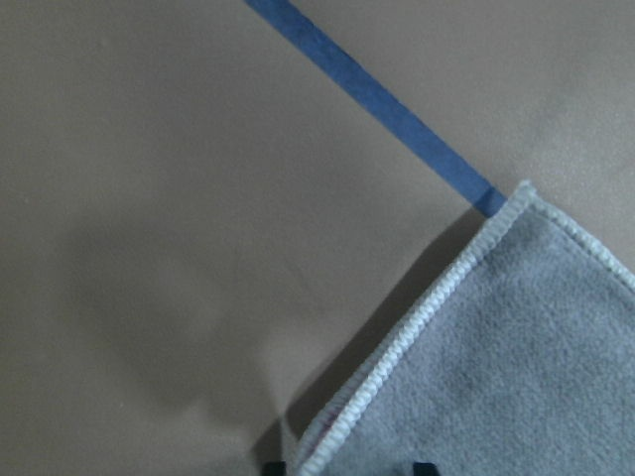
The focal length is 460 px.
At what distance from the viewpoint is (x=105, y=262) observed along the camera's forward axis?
0.510 ft

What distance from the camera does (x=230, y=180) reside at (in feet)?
0.521

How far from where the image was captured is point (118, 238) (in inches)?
6.13

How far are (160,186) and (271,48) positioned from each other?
0.061 metres

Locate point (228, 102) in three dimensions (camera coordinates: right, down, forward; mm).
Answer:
(-31, -47, 158)

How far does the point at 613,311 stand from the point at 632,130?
6.9 cm

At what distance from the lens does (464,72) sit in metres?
0.165

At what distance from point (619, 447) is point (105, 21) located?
23.6 centimetres

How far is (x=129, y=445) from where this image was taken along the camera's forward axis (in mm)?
158

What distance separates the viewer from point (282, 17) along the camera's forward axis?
0.159m

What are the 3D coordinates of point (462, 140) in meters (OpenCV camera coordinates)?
(0.052, -0.036, 0.166)

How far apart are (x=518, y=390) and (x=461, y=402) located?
22mm

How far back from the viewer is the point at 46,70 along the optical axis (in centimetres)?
15.2

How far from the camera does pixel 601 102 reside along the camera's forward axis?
171 millimetres

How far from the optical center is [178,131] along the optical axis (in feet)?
0.513

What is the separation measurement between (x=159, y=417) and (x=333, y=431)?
60 mm

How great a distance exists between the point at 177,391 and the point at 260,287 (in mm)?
46

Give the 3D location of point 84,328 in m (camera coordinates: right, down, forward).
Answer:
(-0.078, 0.030, 0.155)
